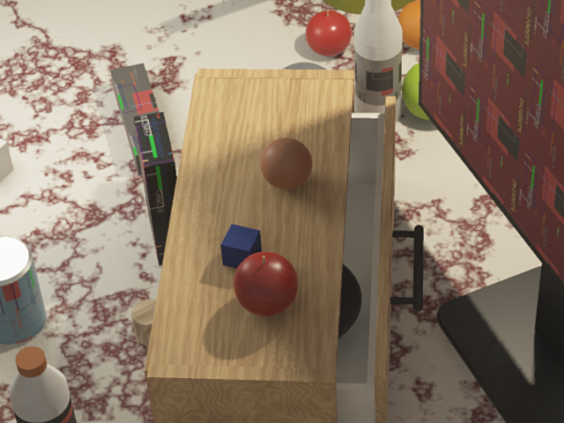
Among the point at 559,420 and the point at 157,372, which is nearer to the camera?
the point at 157,372

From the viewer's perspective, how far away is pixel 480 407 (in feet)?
5.564

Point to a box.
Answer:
[157,174]

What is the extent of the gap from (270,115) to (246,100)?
38 mm

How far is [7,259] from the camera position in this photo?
1733 millimetres

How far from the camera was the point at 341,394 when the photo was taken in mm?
1566

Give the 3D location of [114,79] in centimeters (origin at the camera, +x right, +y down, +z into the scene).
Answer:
(-22.2, -17.4, 205.3)

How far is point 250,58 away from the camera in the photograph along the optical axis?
83.70 inches

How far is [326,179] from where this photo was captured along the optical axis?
1.708 m

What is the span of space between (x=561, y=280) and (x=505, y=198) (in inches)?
4.72

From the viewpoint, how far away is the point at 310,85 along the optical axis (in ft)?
5.964

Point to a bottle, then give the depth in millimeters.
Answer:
(40, 390), 1567 millimeters

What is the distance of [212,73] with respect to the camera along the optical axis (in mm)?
1841

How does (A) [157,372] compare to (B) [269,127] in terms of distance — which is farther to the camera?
(B) [269,127]

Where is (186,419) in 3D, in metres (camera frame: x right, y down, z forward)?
(-0.097, 0.210, 1.572)

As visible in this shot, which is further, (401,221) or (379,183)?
(401,221)

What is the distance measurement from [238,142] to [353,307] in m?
0.228

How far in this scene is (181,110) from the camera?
2058mm

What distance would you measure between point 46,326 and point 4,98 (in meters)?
0.417
